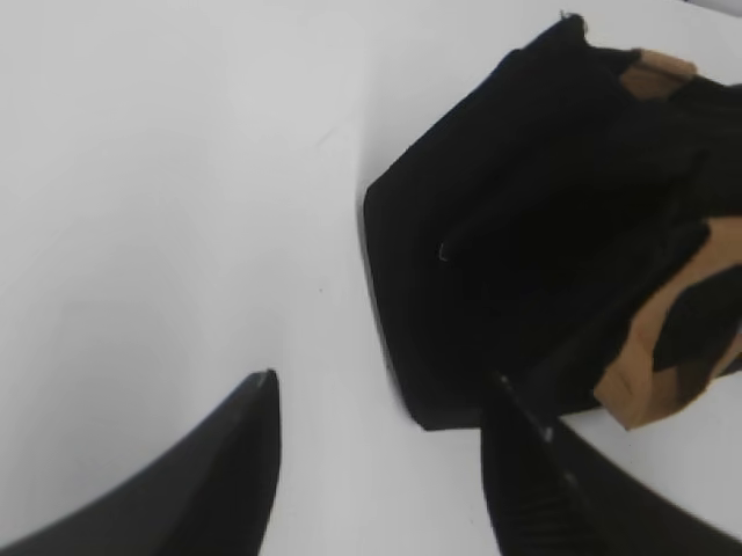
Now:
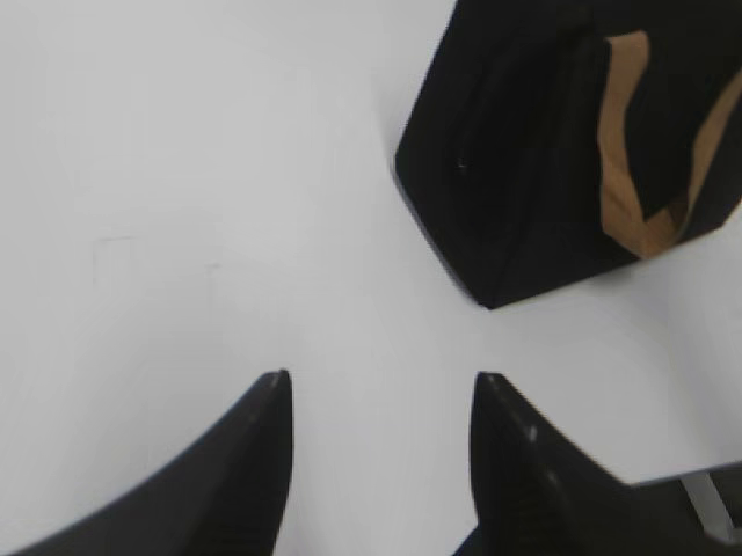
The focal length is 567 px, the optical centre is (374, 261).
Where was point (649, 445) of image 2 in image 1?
out of view
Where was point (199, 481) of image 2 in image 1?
on the gripper
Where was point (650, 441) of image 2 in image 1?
out of view
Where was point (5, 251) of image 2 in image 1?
out of view
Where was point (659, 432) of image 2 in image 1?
out of view
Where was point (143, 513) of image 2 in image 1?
on the gripper
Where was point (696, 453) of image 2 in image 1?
out of view
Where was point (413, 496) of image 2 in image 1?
out of view
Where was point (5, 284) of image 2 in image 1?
out of view
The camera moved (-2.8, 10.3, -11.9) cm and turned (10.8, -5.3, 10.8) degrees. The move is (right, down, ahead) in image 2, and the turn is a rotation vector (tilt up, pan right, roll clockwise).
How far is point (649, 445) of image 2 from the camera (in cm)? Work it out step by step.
In image 1: out of view, so can't triangulate
Depth by eye ≈ 31.0 cm
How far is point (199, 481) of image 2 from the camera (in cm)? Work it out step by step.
In image 1: it moves with the camera, so can't triangulate
Depth by eye ≈ 7.7 cm
